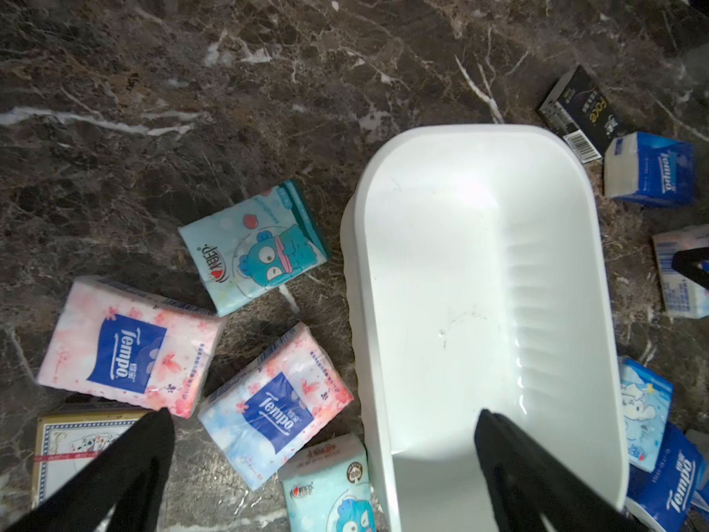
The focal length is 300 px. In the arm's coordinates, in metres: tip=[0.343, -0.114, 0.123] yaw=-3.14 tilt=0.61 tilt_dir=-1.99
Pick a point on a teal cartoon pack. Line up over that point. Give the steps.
Teal cartoon pack: at (253, 246)
Spot straight below the gripper: (293, 363)
Gap right in the image ~ -0.023 m
Gap up in the image ~ 0.063 m
Image right, in the arm's axes = (cos(yaw), sin(yaw)) = (cos(-3.14), sin(-3.14)) = (-1.000, -0.002)
Image up, in the arm's axes = (-sin(yaw), cos(yaw)) = (0.002, -1.000)
Move = gap right * image right + gap up * image up = -0.023 * (-1.000, -0.002) + 0.063 * (0.002, -1.000) = (0.023, -0.063) m
Target = tip + move = (0.343, -0.114) + (0.023, -0.063) = (0.366, -0.177) m
Length of the move = sqrt(0.023**2 + (-0.063)**2) = 0.067 m
Lined up already (within 0.02 m)? 0.067 >= 0.02, so no
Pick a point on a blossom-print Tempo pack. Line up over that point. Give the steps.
Blossom-print Tempo pack: at (129, 345)
Spot straight below the gripper: (293, 363)
Gap right in the image ~ -0.083 m
Gap up in the image ~ 0.014 m
Image right, in the arm's axes = (cos(yaw), sin(yaw)) = (cos(-3.14), sin(-3.14)) = (-1.000, -0.002)
Image up, in the arm's axes = (-sin(yaw), cos(yaw)) = (0.002, -1.000)
Move = gap right * image right + gap up * image up = -0.083 * (-1.000, -0.002) + 0.014 * (0.002, -1.000) = (0.083, -0.014) m
Target = tip + move = (0.343, -0.114) + (0.083, -0.014) = (0.426, -0.128) m
Length of the move = sqrt(0.083**2 + (-0.014)**2) = 0.084 m
Lined up already (within 0.02 m)? 0.084 >= 0.02, so no
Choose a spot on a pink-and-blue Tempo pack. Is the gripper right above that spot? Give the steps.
Pink-and-blue Tempo pack: at (277, 404)
Spot straight below the gripper: (293, 363)
Gap right in the image ~ -0.009 m
Gap up in the image ~ -0.021 m
Image right, in the arm's axes = (cos(yaw), sin(yaw)) = (cos(-3.14), sin(-3.14)) = (-1.000, -0.002)
Image up, in the arm's axes = (-sin(yaw), cos(yaw)) = (0.002, -1.000)
Move = gap right * image right + gap up * image up = -0.009 * (-1.000, -0.002) + (-0.021) * (0.002, -1.000) = (0.009, 0.021) m
Target = tip + move = (0.343, -0.114) + (0.009, 0.021) = (0.352, -0.093) m
Length of the move = sqrt(0.009**2 + 0.021**2) = 0.023 m
Lined up (within 0.02 m)? 0.023 >= 0.02, so no
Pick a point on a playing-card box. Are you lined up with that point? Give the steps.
Playing-card box: at (65, 442)
Spot straight below the gripper: (293, 363)
Gap right in the image ~ -0.114 m
Gap up in the image ~ -0.032 m
Image right, in the arm's axes = (cos(yaw), sin(yaw)) = (cos(-3.14), sin(-3.14)) = (-1.000, -0.002)
Image up, in the arm's axes = (-sin(yaw), cos(yaw)) = (0.002, -1.000)
Move = gap right * image right + gap up * image up = -0.114 * (-1.000, -0.002) + (-0.032) * (0.002, -1.000) = (0.114, 0.032) m
Target = tip + move = (0.343, -0.114) + (0.114, 0.032) = (0.457, -0.082) m
Length of the move = sqrt(0.114**2 + 0.032**2) = 0.118 m
Lined up (within 0.02 m)? 0.118 >= 0.02, so no
